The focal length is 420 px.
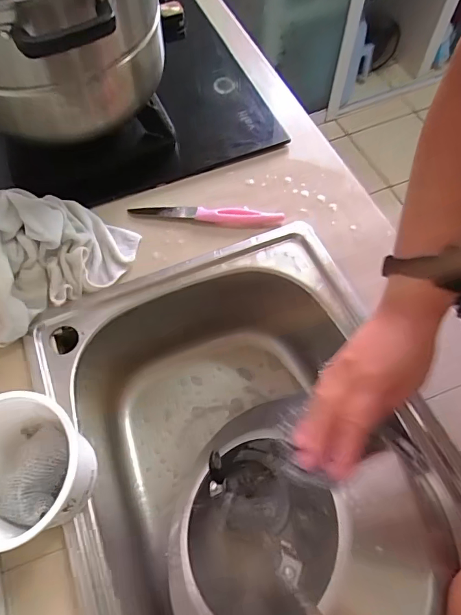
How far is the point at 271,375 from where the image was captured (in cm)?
61.0

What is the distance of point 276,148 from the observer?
1.961ft

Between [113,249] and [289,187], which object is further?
[289,187]

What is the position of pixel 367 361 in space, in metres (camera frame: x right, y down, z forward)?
(0.116, 0.047, 0.367)

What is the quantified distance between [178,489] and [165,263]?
0.290 meters

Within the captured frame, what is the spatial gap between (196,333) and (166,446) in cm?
15.7

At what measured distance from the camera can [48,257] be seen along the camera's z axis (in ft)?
1.597

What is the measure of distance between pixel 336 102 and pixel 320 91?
11.6 cm

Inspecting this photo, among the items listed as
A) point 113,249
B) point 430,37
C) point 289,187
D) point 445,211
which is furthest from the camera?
point 430,37

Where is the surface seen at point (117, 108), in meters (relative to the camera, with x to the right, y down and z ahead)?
(-0.138, -0.239, 0.499)

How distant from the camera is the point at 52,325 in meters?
0.463

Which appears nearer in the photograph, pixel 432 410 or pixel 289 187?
pixel 432 410

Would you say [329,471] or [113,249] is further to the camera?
[113,249]

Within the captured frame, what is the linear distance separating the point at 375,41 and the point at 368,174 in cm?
74.9

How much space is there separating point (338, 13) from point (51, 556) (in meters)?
1.785

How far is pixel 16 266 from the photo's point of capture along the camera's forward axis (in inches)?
18.32

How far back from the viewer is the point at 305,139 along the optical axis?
601mm

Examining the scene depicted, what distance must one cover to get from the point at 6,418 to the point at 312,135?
0.525 m

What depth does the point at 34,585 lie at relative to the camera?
1.145ft

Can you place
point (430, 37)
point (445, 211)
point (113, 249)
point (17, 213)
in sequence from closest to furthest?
point (445, 211) → point (17, 213) → point (113, 249) → point (430, 37)

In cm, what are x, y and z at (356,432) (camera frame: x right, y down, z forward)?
(10.2, 10.2, 34.8)

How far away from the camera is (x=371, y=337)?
0.390m

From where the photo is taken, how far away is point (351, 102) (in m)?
1.871
